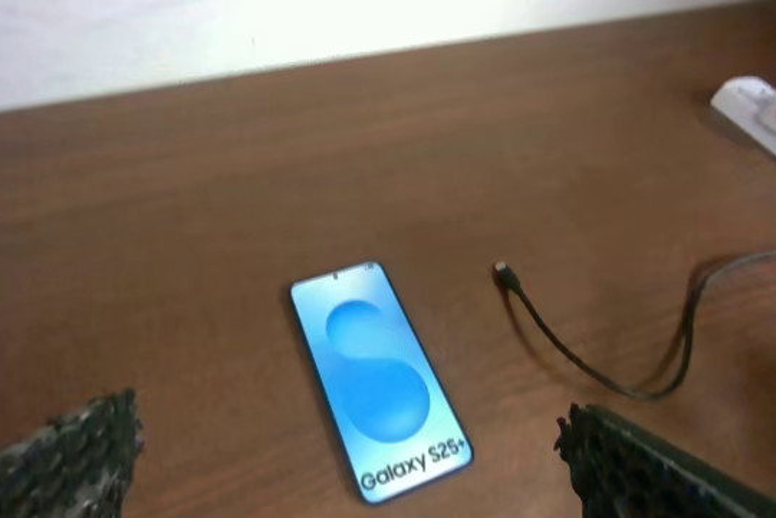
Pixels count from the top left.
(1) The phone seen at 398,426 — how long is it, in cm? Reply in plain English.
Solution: The maximum extent of the phone seen at 398,426 is roughly 15.7 cm.
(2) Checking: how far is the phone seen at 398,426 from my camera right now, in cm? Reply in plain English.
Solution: Seen from the camera, the phone seen at 398,426 lies at a depth of 29.4 cm.
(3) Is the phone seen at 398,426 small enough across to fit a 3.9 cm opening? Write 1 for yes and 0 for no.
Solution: 0
